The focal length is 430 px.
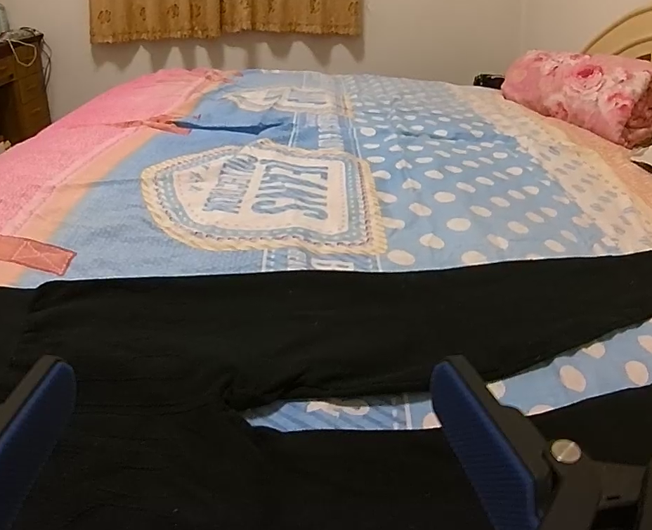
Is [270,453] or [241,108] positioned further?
[241,108]

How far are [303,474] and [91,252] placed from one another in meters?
0.336

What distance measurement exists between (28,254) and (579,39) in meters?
2.187

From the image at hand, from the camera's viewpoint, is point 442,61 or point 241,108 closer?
point 241,108

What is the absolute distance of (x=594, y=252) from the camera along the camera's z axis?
51.3 centimetres

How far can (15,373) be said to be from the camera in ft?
0.867

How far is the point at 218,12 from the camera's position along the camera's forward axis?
188.8cm

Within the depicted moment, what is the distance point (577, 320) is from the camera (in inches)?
15.28

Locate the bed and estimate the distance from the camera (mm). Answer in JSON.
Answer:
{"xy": [440, 191], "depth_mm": 620}

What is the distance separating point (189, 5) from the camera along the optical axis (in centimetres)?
185.1

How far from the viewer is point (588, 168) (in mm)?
790

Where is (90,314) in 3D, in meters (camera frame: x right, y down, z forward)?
(-0.206, 0.047, 0.338)

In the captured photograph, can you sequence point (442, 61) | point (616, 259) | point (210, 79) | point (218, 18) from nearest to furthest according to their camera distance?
point (616, 259)
point (210, 79)
point (218, 18)
point (442, 61)

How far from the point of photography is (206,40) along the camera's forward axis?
2032 millimetres

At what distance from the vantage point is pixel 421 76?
2209 millimetres

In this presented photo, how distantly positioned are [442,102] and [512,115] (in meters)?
0.213

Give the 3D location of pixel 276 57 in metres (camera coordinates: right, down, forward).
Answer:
(-0.238, -1.119, 2.122)

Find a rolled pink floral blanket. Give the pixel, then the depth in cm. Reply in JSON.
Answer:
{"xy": [587, 93], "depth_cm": 106.1}

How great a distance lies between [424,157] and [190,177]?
0.402 meters
